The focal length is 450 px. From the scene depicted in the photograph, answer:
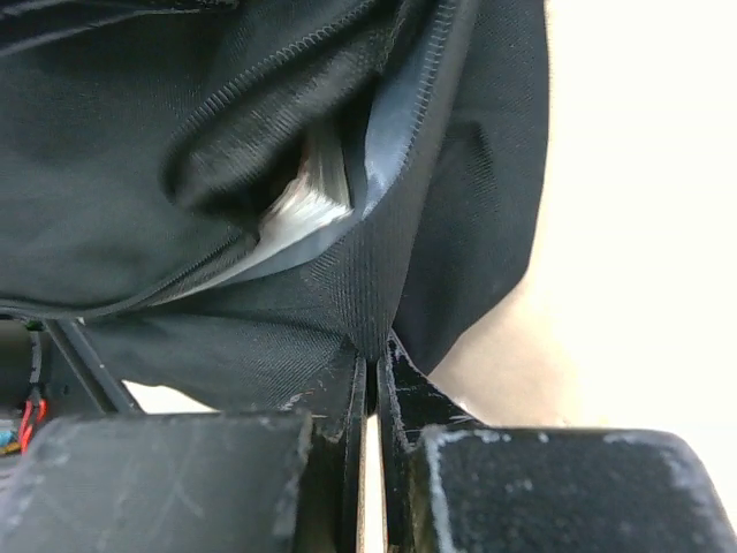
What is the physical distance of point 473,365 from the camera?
184 millimetres

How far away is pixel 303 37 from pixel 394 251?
6.5 cm

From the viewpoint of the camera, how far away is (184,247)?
0.177m

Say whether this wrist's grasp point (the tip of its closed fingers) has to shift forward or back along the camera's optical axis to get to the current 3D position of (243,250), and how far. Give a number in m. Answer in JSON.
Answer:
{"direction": "forward", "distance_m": 0.024}

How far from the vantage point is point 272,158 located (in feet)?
0.472

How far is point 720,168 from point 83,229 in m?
0.236

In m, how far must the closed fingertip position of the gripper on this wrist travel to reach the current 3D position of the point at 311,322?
0.036

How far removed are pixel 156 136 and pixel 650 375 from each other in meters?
0.191

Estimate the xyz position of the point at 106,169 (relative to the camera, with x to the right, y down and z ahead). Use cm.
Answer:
(-9.9, -4.2, 16.4)

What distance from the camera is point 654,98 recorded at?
0.547 ft

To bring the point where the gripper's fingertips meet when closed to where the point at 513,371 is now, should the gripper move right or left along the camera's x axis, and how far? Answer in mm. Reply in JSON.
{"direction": "right", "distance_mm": 54}

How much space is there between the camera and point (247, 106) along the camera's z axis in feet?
0.435

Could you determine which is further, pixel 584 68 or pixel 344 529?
pixel 584 68

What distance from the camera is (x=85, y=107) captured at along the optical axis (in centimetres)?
15.0

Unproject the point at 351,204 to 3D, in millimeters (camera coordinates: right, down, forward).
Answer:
(-9, -29, 165)

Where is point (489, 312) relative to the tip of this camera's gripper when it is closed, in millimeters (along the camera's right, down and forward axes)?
(47, -6, 34)

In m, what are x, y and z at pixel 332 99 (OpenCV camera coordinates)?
(-0.013, -0.054, 0.132)

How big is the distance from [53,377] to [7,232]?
0.538ft

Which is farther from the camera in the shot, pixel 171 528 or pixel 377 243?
pixel 377 243

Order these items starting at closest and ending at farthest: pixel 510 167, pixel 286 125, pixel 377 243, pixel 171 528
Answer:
pixel 171 528 < pixel 377 243 < pixel 286 125 < pixel 510 167

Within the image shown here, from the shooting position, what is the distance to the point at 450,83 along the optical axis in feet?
0.406

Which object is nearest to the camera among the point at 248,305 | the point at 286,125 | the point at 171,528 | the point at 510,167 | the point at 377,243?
the point at 171,528

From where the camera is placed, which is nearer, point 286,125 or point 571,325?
point 286,125

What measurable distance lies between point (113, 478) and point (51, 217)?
184 mm

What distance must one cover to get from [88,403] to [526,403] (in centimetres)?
26.3

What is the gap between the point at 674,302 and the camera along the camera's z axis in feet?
0.509

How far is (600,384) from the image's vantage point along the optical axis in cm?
16.2
